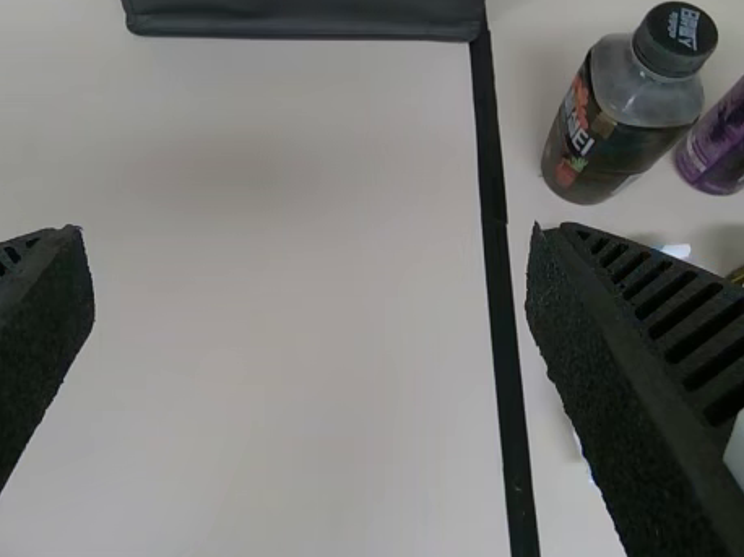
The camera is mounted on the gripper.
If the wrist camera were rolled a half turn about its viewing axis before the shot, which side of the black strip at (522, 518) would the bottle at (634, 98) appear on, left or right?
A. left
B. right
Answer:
A
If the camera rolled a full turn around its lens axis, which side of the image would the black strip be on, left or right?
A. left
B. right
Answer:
B
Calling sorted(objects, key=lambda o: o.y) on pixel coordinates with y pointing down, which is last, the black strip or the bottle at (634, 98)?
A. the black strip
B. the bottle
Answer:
A
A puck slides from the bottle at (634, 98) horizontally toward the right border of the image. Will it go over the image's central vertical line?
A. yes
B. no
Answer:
B
